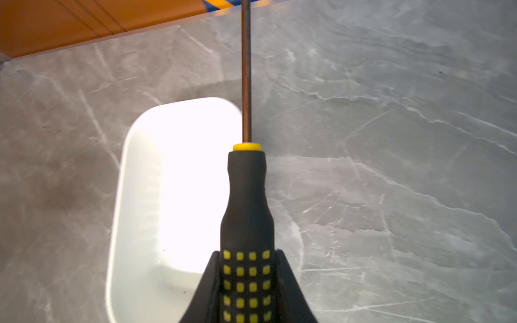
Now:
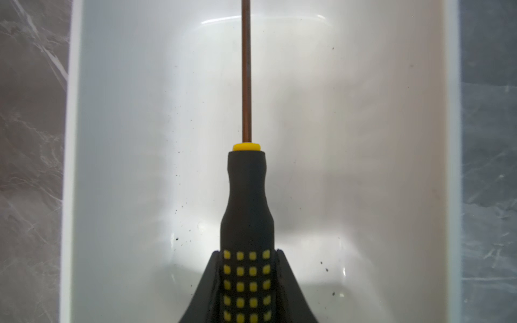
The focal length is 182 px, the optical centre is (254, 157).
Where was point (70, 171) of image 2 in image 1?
[115, 212]
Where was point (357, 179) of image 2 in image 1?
hidden
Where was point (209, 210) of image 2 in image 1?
[180, 233]
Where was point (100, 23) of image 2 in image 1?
[131, 149]
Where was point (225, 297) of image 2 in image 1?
on the gripper
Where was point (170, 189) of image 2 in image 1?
[162, 221]
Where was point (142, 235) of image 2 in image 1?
[144, 245]
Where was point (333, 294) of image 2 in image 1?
hidden
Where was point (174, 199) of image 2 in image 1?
[163, 227]
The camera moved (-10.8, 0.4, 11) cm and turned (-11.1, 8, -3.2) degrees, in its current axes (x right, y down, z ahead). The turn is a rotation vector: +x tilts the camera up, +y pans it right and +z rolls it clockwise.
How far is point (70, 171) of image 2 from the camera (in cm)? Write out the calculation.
In image 1: (115, 212)
Lens distortion: small
Corrected for the turn = (115, 212) rotated by (11.1, -8, 3.2) degrees = (74, 171)
Disparity in x = 74 − 70 = 4 px, too small to triangulate
Depth ≈ 8.8 cm
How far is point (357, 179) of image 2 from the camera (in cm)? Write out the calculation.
In image 1: hidden, so can't triangulate
Depth ≈ 12.9 cm
